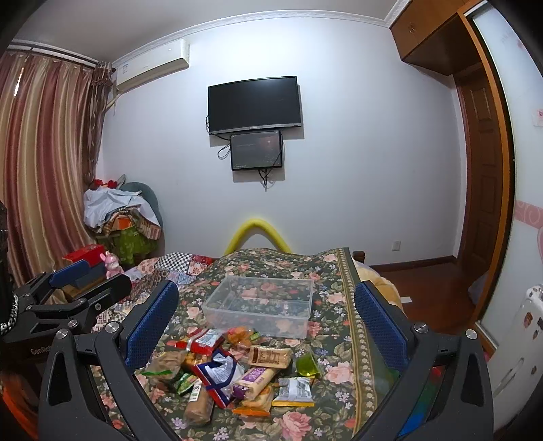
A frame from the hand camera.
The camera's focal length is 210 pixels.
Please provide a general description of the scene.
The photo shows a room with pale walls, where a clear plastic bin and an assortment of colourful packaged items rest on a floral-patterned cover. Two dark screens are mounted on the wall above, with a white air conditioner to the upper left. A striped curtain hangs on the left, and a brown wooden door stands on the right.
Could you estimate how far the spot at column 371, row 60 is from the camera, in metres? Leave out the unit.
1.24
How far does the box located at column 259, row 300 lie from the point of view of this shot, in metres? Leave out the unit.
0.59
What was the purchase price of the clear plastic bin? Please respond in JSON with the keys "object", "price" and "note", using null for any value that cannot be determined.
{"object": "clear plastic bin", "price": null, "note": "The purchase price cannot be determined from the photo."}
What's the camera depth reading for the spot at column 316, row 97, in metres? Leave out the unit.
1.41
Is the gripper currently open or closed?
The gripper is open.
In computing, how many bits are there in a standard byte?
Eight bits.
